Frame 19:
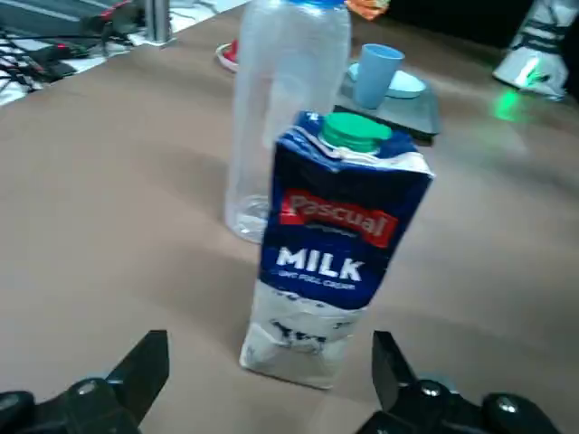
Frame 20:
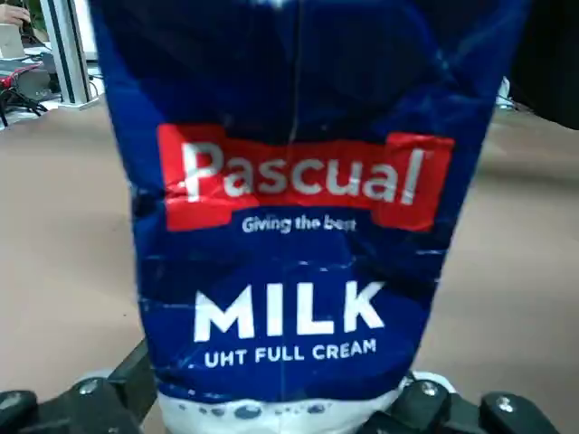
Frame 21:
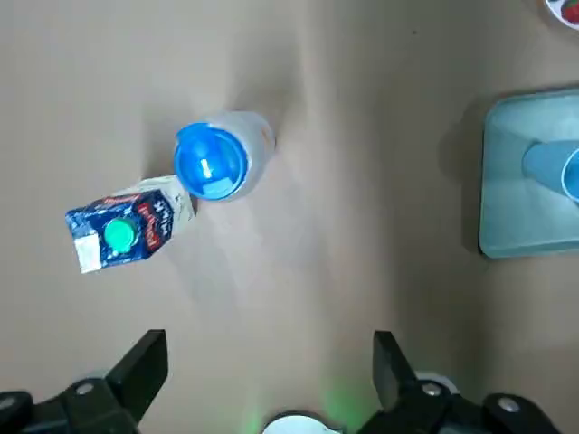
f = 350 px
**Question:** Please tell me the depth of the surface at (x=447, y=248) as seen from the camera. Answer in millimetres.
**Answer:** 586 millimeters.

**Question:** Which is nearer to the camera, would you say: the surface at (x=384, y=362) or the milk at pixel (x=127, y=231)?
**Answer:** The surface at (x=384, y=362).

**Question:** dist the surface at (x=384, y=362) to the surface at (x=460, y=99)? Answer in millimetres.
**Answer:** 507 millimeters.

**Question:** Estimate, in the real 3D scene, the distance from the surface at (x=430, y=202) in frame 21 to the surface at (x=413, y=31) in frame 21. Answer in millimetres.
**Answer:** 252 millimeters.

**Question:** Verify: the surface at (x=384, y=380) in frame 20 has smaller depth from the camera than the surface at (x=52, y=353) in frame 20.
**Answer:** Yes.

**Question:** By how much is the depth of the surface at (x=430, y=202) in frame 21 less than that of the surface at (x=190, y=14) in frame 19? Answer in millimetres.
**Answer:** 479 millimeters.

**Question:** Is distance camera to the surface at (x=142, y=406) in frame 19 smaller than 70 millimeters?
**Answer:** No.

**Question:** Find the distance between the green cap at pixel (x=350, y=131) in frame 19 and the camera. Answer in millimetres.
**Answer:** 179 millimeters.

